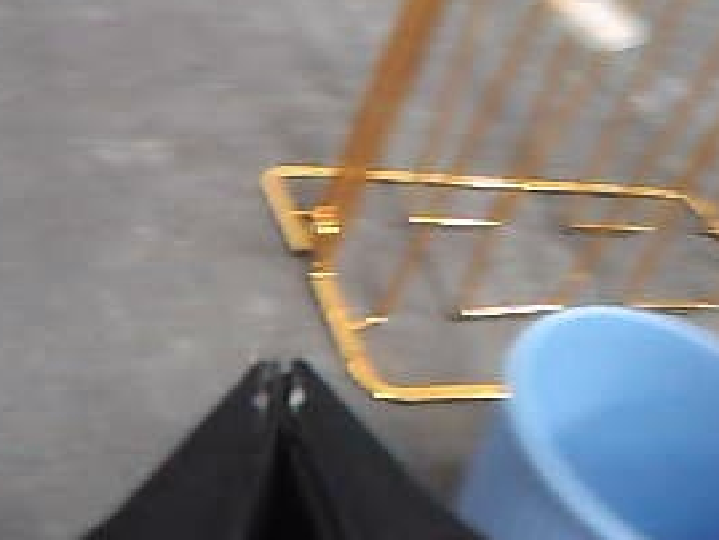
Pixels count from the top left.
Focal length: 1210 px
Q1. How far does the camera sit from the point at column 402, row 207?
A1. The camera is 20.2 in from the point at column 402, row 207.

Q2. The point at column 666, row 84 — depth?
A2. About 27.5 in.

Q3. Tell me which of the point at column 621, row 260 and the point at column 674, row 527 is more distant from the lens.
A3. The point at column 621, row 260.

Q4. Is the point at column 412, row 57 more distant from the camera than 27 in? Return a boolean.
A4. false

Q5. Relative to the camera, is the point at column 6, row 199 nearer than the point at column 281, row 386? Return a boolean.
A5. false

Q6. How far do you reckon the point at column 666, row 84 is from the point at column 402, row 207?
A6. 10.0 in

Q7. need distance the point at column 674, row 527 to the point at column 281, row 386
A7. About 9.1 in.

